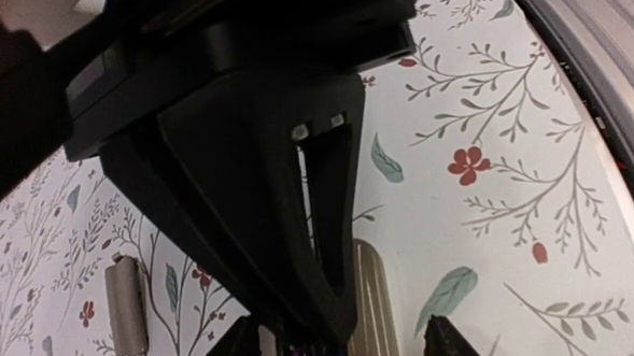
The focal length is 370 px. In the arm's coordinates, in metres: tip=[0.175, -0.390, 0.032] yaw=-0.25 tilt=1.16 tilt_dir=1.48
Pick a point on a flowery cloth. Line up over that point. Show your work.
Flowery cloth: at (484, 188)
Spot straight below the gripper: (342, 332)
Offset right in the picture ≈ 0.049 m
Offset up in the picture ≈ 0.057 m
Picture right, in the arm's axes = (cos(yaw), sin(yaw)) = (cos(-0.25), sin(-0.25)) = (0.969, -0.247)
Picture up, in the arm's axes = (-sin(yaw), cos(yaw)) = (0.247, 0.969)
Move = offset right × picture right + offset up × picture up = 0.049 × (0.969, -0.247) + 0.057 × (0.247, 0.969) = (0.062, 0.043) m
Target = tip + move = (0.175, -0.390) + (0.062, 0.043) = (0.237, -0.347) m
Distance to move = √(0.062² + 0.043²) = 0.075 m
Lined up to begin with (within 0.02 m)? 0.075 ≥ 0.02, so no
